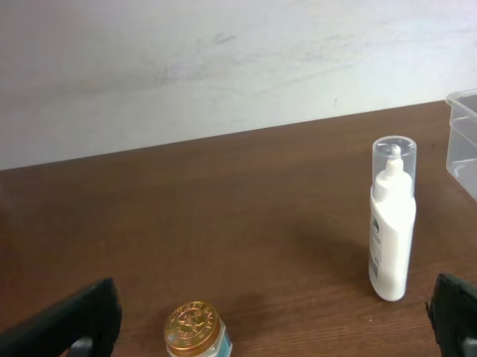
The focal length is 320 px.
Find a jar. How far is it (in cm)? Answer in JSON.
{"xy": [196, 336], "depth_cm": 21.7}
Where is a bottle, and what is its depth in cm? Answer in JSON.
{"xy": [393, 204], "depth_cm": 22.6}
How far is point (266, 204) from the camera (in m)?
0.420
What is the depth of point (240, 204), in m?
0.428
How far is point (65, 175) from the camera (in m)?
0.575
